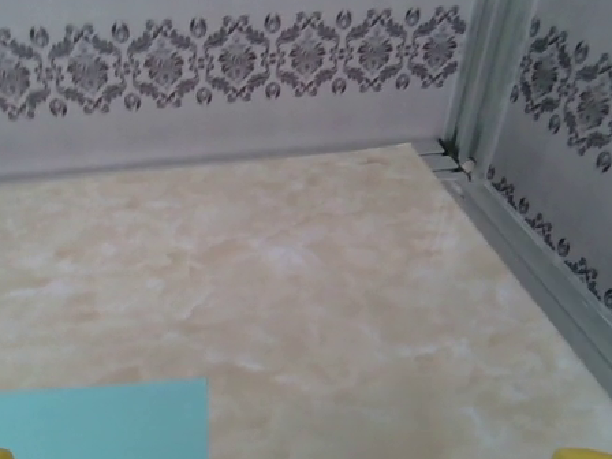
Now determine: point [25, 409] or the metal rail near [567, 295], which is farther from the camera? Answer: the metal rail near [567, 295]
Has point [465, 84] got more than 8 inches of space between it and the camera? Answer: yes
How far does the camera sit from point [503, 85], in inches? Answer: approx. 19.6 inches
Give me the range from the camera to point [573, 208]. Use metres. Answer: approx. 0.446 metres
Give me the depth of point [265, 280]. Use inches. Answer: approx. 13.3 inches
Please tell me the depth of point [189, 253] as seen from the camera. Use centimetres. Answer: approx. 35.3 centimetres
